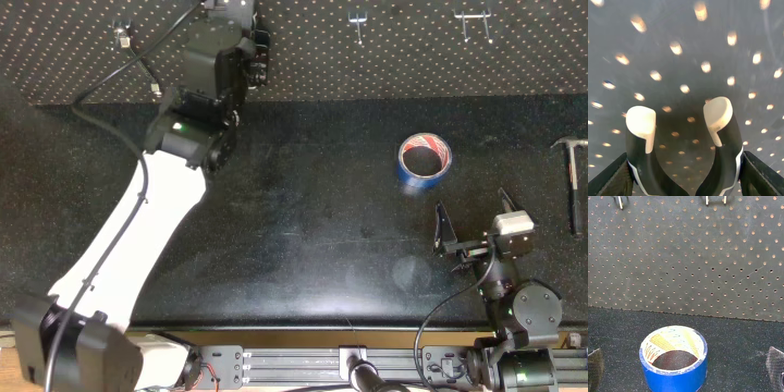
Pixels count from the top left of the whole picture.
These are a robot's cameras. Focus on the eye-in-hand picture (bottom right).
> Give the along-axis distance from the fingertip plane to the tape roll at (674, 358). (Unit: m)
Approximately 0.132 meters
> Based on the hand-eye camera, up or down to aim at the tape roll at (674, 358)?
Down
> can u tell if the tape roll at (674, 358) is left or right of gripper
Left
